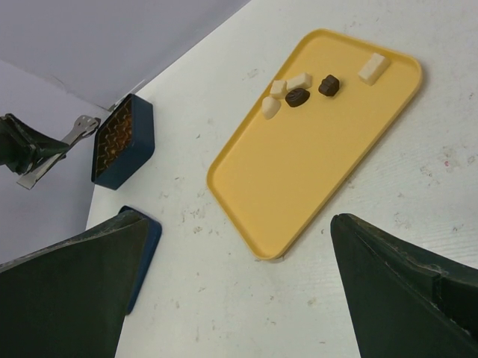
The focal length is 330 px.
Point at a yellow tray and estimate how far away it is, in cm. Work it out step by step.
Position in the image: (290, 156)
Edges: (233, 222), (375, 45)
Apparent size = √((375 − 233)² + (222 − 45)²) = 227 px
True size ≈ 30.8 cm
Distance = focal length × true size ÷ apparent size = 330 × 30.8 ÷ 227 = 44.8 cm
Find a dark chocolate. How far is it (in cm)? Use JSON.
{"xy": [297, 96], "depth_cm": 46.6}
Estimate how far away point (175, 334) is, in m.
0.496
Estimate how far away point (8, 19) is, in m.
0.758
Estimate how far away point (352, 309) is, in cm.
12.5
